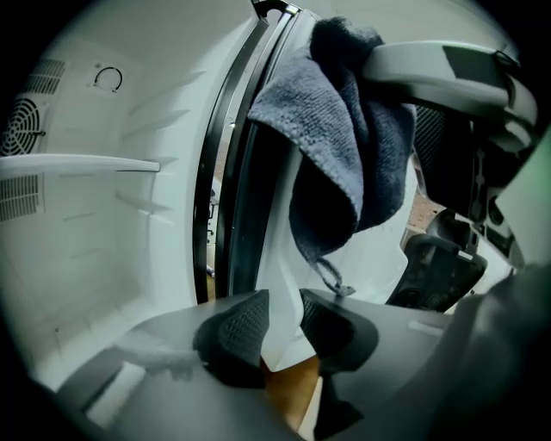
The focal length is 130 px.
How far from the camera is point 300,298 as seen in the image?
3.75 inches

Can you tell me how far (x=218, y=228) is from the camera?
0.09m

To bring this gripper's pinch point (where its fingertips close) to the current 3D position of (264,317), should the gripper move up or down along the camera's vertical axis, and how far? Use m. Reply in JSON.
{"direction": "down", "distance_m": 0.028}

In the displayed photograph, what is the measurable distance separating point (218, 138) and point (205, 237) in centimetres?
8.7

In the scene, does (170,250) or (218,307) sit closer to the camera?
(218,307)

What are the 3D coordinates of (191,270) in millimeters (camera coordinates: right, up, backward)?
(-84, -43, -104)

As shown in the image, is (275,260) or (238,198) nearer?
(238,198)

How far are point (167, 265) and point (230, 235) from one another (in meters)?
0.08

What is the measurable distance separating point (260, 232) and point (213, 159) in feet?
0.24

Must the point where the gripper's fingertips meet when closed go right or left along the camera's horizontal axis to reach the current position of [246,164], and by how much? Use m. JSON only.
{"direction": "left", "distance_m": 0.033}

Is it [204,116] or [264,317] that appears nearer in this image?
[204,116]

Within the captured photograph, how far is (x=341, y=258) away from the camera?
0.17 metres

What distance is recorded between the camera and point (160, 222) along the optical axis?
0.09 metres

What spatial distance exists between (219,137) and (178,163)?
0.04 metres

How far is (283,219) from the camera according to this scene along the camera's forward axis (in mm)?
94

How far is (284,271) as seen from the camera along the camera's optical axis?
102 millimetres

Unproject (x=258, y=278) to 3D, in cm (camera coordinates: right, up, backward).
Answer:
(-2.1, -5.0, -11.3)

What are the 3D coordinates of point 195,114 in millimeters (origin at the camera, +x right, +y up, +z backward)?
(-64, 83, -70)

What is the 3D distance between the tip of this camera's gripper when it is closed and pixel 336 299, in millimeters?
42

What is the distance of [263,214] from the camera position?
0.09 metres

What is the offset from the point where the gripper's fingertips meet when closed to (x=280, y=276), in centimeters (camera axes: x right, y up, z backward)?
(-0.9, 1.0, 0.7)

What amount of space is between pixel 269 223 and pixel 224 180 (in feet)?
0.15

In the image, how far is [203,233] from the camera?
0.349ft

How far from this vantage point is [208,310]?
0.212 ft

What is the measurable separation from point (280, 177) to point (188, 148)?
0.246 ft
